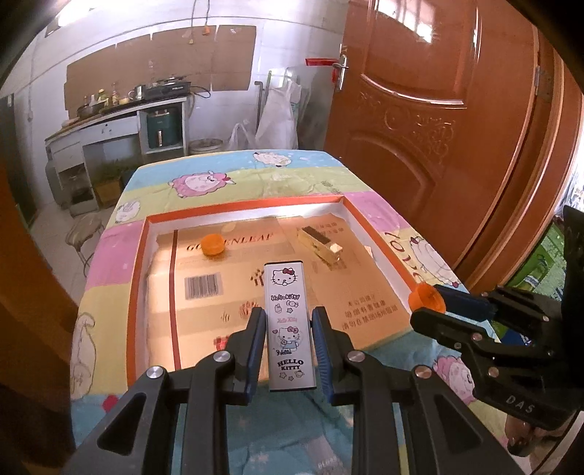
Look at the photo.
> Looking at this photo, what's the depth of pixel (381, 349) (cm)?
Approximately 20.0 cm.
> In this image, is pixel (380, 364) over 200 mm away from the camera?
nope
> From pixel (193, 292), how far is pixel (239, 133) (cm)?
Close to 117.6 cm.
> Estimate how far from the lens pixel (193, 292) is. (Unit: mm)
It's roughly 217 mm from the lens.
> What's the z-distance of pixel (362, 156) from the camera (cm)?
I'd say 80.4 cm.
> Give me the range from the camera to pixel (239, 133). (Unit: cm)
Close to 112.0 cm.
